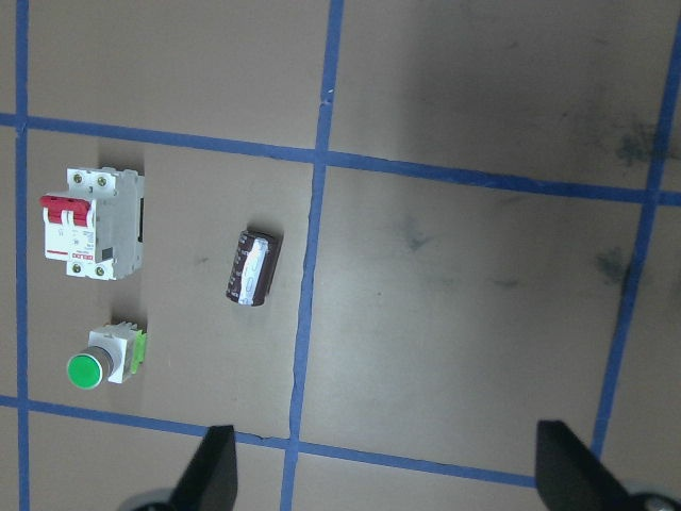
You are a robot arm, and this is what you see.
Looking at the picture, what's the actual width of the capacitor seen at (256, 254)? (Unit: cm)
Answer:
3.0 centimeters
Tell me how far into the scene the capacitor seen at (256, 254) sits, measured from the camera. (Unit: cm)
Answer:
35.6 centimeters
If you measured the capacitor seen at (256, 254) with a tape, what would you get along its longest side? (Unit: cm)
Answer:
5.4 centimeters
